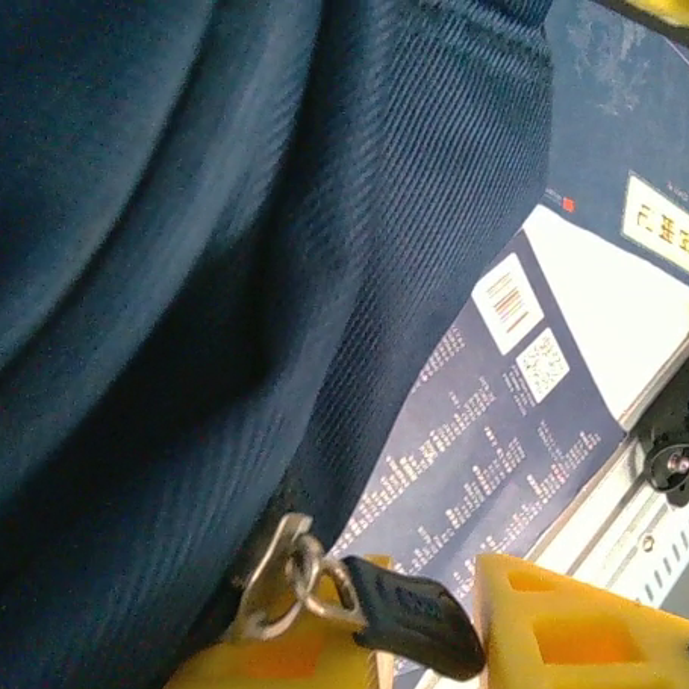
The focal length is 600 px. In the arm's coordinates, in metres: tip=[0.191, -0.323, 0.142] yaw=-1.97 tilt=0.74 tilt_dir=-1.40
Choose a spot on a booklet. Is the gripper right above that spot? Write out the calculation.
Booklet: at (515, 439)
Where the gripper would land: (210, 455)
Error right in the image ~ 0.134 m
Error up in the image ~ -0.013 m, after correcting for the viewing angle (in raw pixels, the point is above the landing spot)
Image right, in the arm's axes = (cos(yaw), sin(yaw)) = (cos(-1.97), sin(-1.97)) = (-0.389, -0.921)
Image up, in the arm's axes = (-sin(yaw), cos(yaw)) = (0.921, -0.389)
Move = error right * image right + error up * image up = 0.134 * (-0.389, -0.921) + (-0.013) * (0.921, -0.389) = (-0.064, -0.118) m
Goal = tip + move = (0.191, -0.323) + (-0.064, -0.118) = (0.127, -0.441) m
Length of the move = sqrt((-0.064)**2 + (-0.118)**2) = 0.134 m
Lined up (within 0.02 m)? 0.134 >= 0.02, so no
